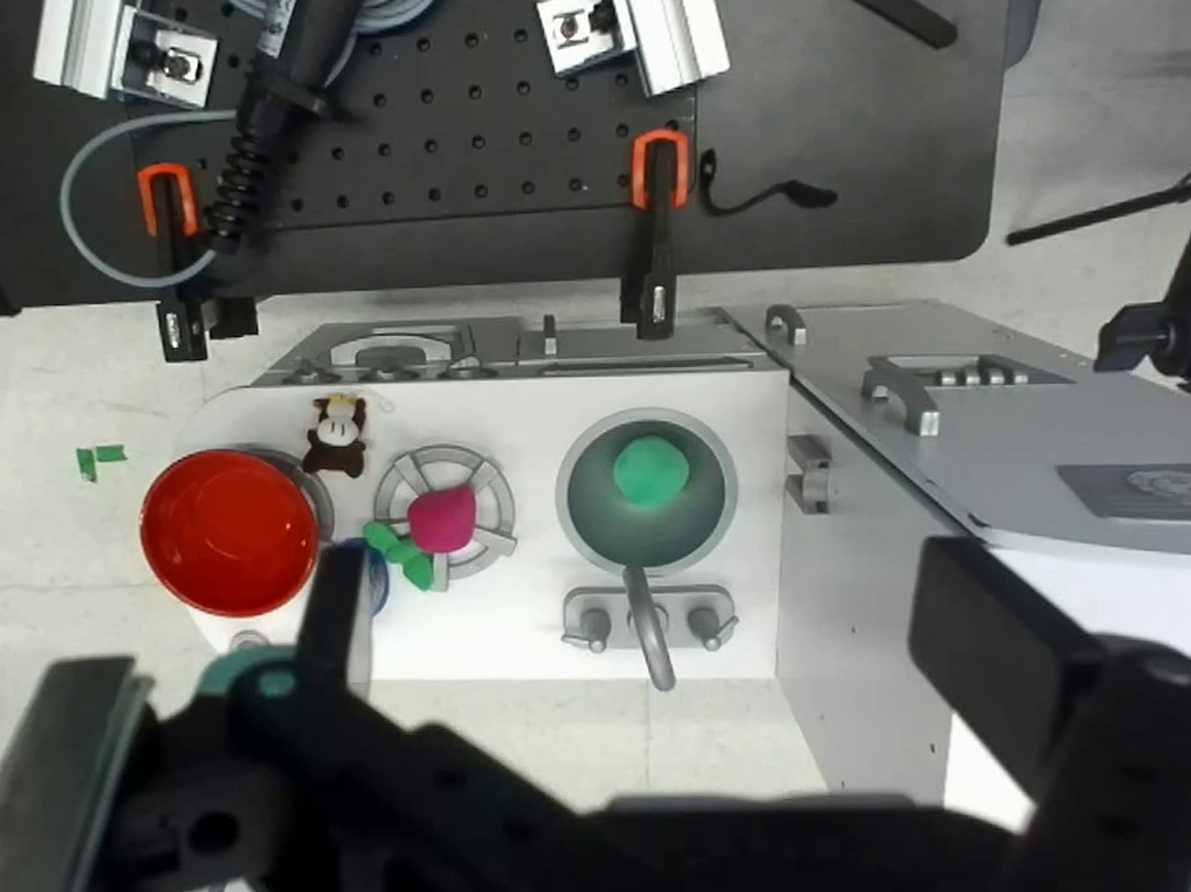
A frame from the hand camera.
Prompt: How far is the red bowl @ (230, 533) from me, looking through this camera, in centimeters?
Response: 94.2 cm.

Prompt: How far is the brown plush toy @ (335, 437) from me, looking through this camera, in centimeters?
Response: 89.6 cm.

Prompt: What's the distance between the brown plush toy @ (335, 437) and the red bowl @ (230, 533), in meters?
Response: 0.144 m.

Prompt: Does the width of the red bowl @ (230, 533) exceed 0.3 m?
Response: No.

